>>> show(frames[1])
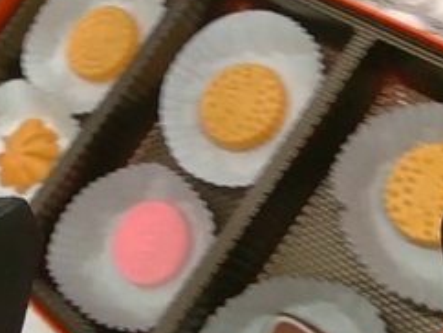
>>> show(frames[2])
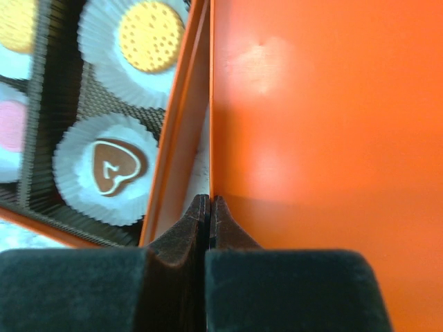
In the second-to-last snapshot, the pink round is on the left.
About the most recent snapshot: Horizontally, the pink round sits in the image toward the left.
